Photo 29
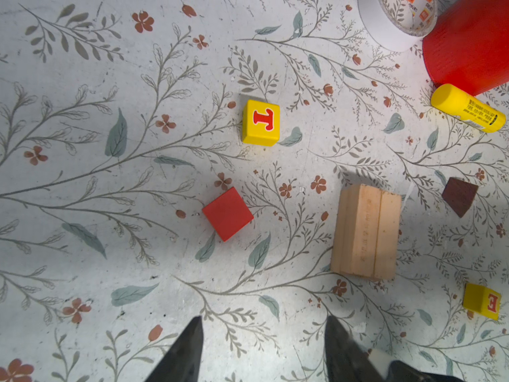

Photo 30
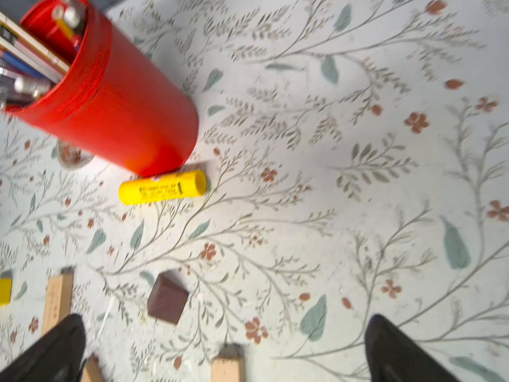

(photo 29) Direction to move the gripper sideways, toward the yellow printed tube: right.
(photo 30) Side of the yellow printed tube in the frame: left.
